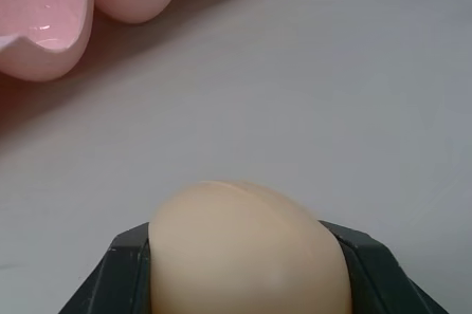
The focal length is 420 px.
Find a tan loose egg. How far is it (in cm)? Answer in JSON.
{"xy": [251, 288], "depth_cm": 6.9}
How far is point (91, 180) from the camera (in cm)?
12.6
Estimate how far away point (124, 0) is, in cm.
14.2
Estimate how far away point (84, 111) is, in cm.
14.4
